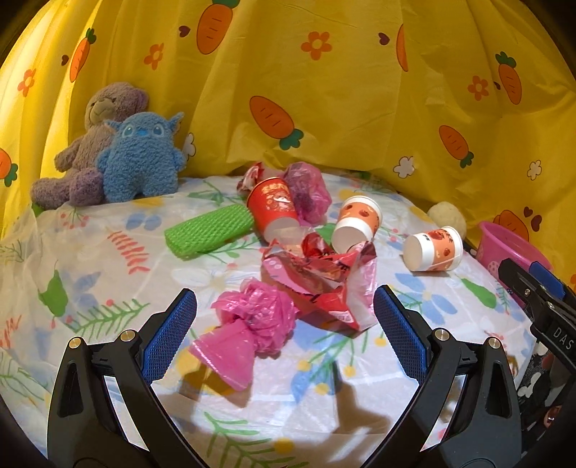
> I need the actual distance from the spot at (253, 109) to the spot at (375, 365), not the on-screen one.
53.1 centimeters
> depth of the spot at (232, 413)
10.9 centimeters
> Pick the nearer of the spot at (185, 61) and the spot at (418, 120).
the spot at (185, 61)
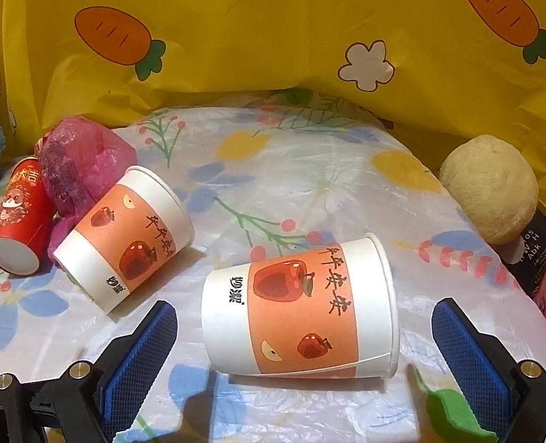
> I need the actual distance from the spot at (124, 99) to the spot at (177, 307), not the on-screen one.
35.8 centimeters
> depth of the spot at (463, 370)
7.7 centimeters
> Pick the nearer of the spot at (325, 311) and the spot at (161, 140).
the spot at (325, 311)
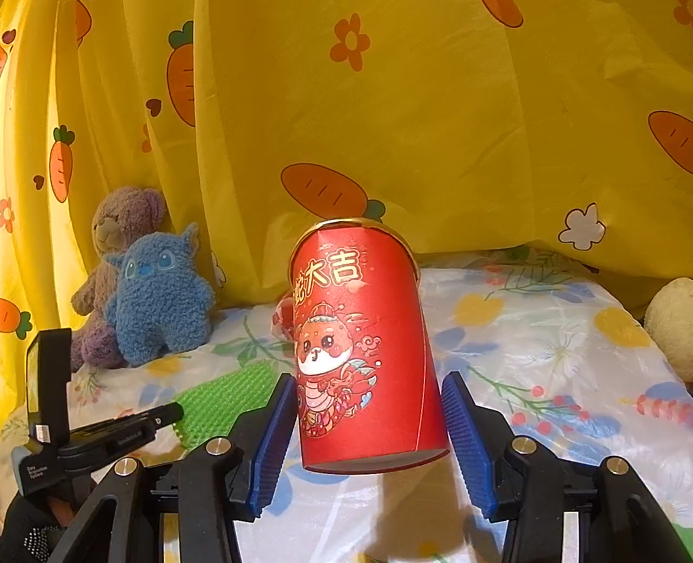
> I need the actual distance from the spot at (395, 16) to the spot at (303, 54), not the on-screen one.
16.1 centimeters
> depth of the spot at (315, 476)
24.0 centimeters
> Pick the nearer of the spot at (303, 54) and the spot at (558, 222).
the spot at (558, 222)
